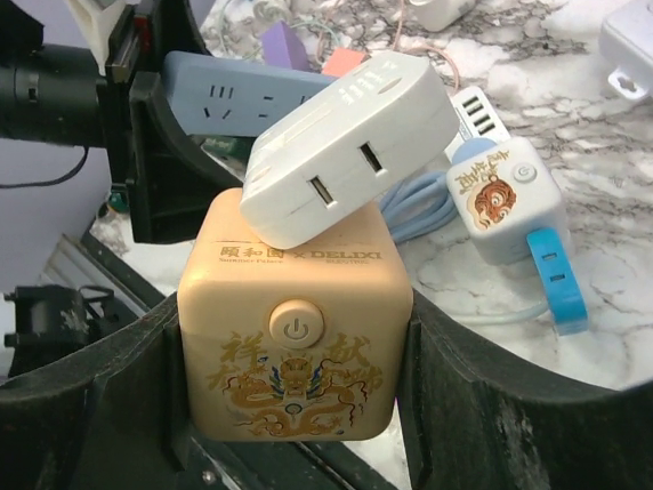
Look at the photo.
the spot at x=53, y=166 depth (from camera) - 66 centimeters
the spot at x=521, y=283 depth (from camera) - 34 centimeters
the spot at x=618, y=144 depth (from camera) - 33 centimeters
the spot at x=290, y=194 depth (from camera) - 10 centimeters
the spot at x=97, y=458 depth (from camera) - 7 centimeters
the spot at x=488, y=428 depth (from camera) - 7 centimeters
